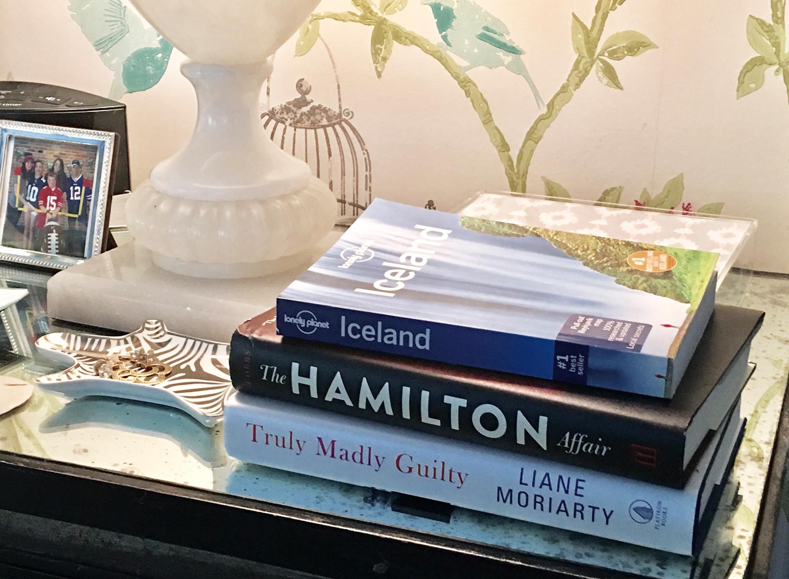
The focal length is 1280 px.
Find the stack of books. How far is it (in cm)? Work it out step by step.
Location: (501, 373)
Edge pixels: (233, 346), (737, 401)
Apparent size = sqrt((737 - 233)^2 + (401 - 346)^2) = 507 px
True size ≈ 24.3 cm
Distance = focal length * true size / apparent size = 1280 * 24.3 / 507 = 61.3 cm
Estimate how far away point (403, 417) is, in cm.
61.4
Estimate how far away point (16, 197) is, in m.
0.935
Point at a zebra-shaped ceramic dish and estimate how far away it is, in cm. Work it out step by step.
Location: (156, 347)
Edge pixels: (39, 350), (230, 380)
Apparent size = sqrt((230 - 39)^2 + (380 - 350)^2) = 193 px
True size ≈ 11.2 cm
Distance = focal length * true size / apparent size = 1280 * 11.2 / 193 = 74.3 cm
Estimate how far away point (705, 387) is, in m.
0.594
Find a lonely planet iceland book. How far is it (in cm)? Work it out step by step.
Location: (507, 300)
Edge pixels: (286, 288), (706, 319)
Apparent size = sqrt((706 - 286)^2 + (319 - 288)^2) = 421 px
True size ≈ 20.7 cm
Distance = focal length * true size / apparent size = 1280 * 20.7 / 421 = 62.9 cm
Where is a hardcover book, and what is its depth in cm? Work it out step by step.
Location: (510, 401)
Edge pixels: (233, 377), (723, 416)
Apparent size = sqrt((723 - 233)^2 + (416 - 377)^2) = 492 px
True size ≈ 23.0 cm
Distance = focal length * true size / apparent size = 1280 * 23.0 / 492 = 59.8 cm
